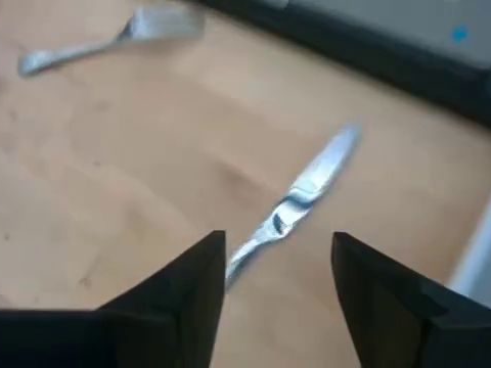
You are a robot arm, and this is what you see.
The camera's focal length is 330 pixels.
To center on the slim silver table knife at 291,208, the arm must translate right.
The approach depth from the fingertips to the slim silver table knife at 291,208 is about 12.1cm.
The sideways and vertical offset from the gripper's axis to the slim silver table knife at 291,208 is 2.0cm right and 4.3cm down.
